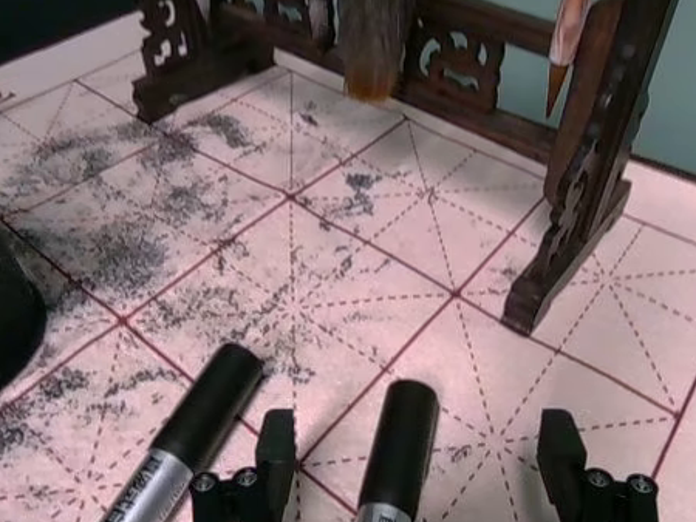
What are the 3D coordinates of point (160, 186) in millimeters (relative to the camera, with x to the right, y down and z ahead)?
(-99, -40, 328)

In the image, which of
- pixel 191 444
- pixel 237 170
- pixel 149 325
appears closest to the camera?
pixel 191 444

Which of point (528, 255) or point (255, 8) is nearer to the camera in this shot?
point (528, 255)

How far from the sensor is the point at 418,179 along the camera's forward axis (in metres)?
0.327

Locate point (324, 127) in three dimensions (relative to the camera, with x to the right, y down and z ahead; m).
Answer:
(-0.014, -0.080, 0.363)

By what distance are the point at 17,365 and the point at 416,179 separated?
20.2 cm

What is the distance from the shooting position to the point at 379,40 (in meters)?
0.247

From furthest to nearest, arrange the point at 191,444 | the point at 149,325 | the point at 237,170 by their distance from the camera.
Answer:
the point at 237,170 > the point at 149,325 > the point at 191,444

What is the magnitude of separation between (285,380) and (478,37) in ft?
0.521

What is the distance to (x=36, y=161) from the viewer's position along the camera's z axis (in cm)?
34.5

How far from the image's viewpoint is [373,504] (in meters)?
0.189

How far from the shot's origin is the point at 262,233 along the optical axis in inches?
11.78

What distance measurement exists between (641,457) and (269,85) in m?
0.307

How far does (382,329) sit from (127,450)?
0.347 ft

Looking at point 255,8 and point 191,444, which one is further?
point 255,8

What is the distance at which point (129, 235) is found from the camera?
0.988ft

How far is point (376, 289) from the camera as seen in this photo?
272 mm

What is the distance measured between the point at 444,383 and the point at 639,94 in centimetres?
13.0

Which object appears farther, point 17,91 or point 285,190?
point 17,91

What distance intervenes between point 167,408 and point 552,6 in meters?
0.289

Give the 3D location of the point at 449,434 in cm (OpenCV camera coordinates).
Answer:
(3.7, 6.3, 22.3)

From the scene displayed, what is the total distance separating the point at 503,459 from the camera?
0.215 m

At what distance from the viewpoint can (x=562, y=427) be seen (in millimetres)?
153
